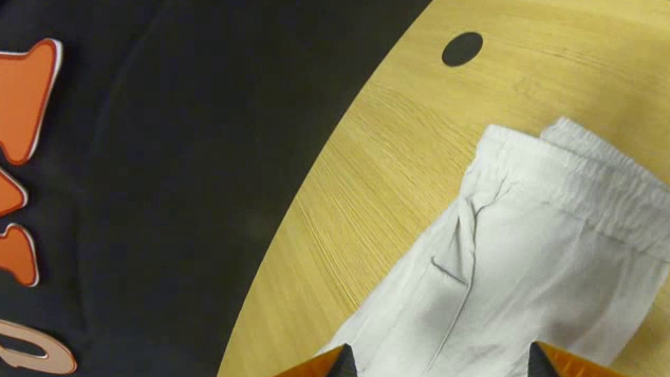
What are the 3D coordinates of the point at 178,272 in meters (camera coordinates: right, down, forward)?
(-0.285, 0.155, 0.533)

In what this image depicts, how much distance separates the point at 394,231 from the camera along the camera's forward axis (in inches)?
13.24

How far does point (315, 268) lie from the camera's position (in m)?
0.44

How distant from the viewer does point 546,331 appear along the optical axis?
16.7 centimetres

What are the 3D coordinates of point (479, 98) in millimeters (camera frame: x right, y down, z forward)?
(138, -105, 304)

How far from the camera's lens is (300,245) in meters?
0.49

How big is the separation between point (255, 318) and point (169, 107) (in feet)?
1.40

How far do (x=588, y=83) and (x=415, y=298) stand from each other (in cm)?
26.1

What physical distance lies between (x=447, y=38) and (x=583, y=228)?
0.33 meters

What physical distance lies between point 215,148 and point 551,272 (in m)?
0.42

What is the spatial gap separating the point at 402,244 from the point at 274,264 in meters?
0.29

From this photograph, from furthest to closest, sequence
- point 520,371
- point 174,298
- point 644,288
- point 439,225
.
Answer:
1. point 174,298
2. point 439,225
3. point 520,371
4. point 644,288

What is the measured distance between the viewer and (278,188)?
53.0cm

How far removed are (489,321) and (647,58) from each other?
27.8 cm

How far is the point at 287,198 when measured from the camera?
0.55 meters

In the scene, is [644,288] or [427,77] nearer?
[644,288]

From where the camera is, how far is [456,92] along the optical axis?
33.3 cm

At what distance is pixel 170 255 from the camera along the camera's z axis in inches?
19.97

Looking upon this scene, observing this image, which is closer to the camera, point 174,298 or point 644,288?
point 644,288

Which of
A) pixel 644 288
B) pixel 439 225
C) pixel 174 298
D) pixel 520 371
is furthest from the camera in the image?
pixel 174 298

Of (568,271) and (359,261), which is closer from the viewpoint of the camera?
(568,271)

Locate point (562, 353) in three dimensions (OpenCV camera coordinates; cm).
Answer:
(8.9, 7.8, 10.0)

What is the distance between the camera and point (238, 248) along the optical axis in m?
0.56
